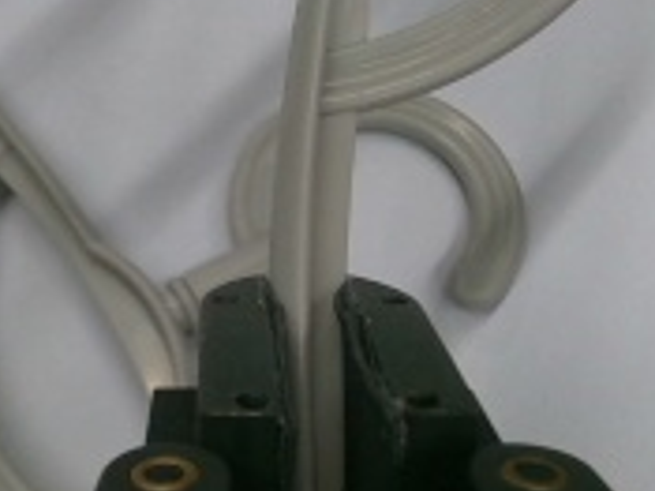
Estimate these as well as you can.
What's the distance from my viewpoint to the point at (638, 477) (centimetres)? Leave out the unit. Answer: 16.7
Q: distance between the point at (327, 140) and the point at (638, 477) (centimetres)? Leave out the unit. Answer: 10.2
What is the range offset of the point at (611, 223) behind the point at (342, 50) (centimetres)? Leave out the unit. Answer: 7.8
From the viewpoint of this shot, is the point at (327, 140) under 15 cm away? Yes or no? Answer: Yes.
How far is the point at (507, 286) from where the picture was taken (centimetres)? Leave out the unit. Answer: 18.2
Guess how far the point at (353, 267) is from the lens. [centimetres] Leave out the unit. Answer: 18.1
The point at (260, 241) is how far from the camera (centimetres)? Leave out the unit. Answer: 18.1
